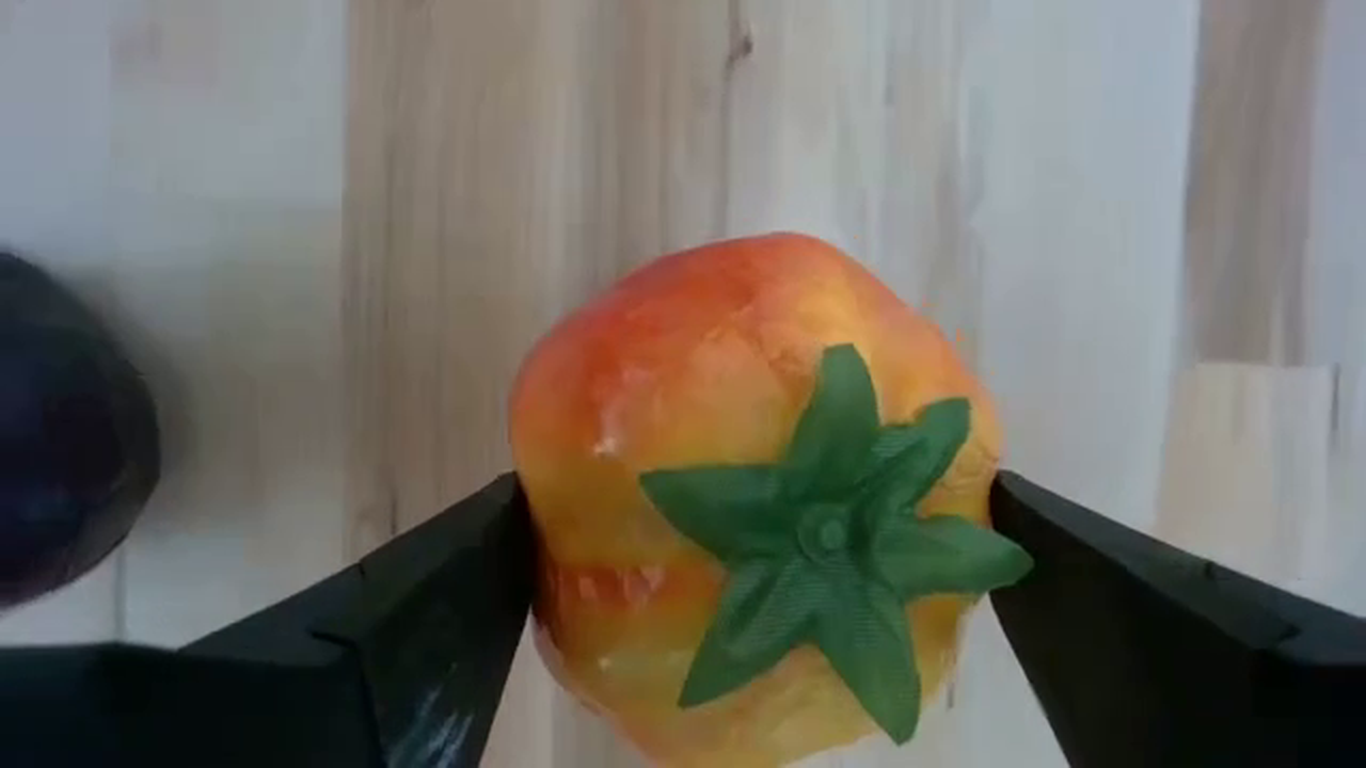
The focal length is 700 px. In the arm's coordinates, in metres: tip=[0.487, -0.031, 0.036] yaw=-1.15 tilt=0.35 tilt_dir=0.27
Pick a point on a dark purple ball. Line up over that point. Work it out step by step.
Dark purple ball: at (77, 412)
Where the gripper would land: (759, 508)
Offset right in the image ≈ -0.104 m
Offset up in the image ≈ 0.015 m
Image right, in the arm's axes = (cos(yaw), sin(yaw)) = (cos(-1.15), sin(-1.15)) = (0.408, -0.913)
Image up, in the arm's axes = (-sin(yaw), cos(yaw)) = (0.913, 0.408)
Move = offset right × image right + offset up × image up = -0.104 × (0.408, -0.913) + 0.015 × (0.913, 0.408) = (-0.029, 0.101) m
New position = tip + move = (0.487, -0.031) + (-0.029, 0.101) = (0.458, 0.070) m
Distance to move = √((-0.029)² + 0.101²) = 0.105 m
Lined up before the move (within 0.02 m)? 0.105 ≥ 0.02, so no
